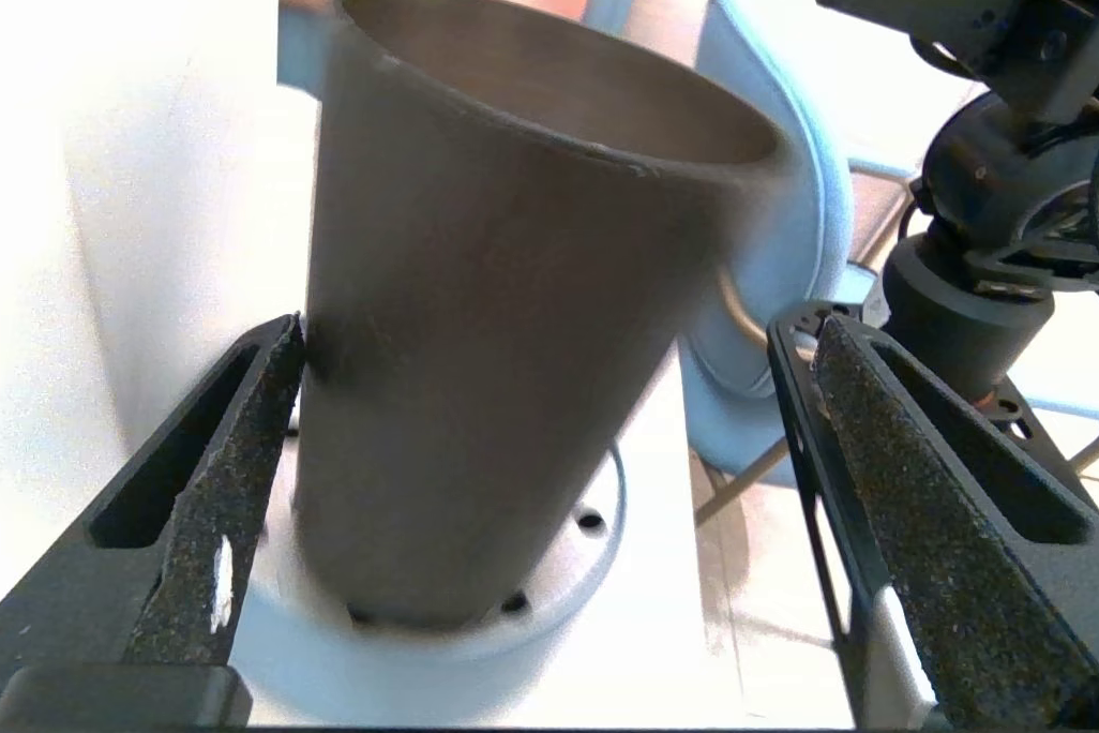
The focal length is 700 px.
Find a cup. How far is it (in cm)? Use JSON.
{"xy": [495, 327], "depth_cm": 10.8}
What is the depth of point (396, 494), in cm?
13.7
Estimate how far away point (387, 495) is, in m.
0.138
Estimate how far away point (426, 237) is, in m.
0.103
